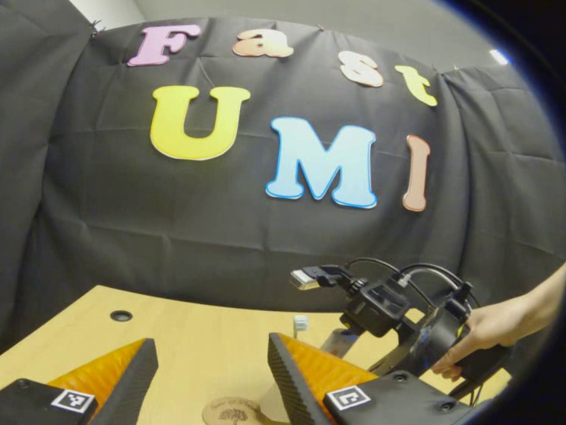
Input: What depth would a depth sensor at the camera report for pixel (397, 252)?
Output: 96.6 centimetres
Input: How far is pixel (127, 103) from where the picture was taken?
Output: 73.1 centimetres
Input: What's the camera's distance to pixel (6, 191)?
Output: 41.4 centimetres
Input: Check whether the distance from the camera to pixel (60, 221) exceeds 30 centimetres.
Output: yes
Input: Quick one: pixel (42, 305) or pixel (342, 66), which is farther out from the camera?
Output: pixel (342, 66)
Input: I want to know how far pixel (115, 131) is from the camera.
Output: 70.8 centimetres
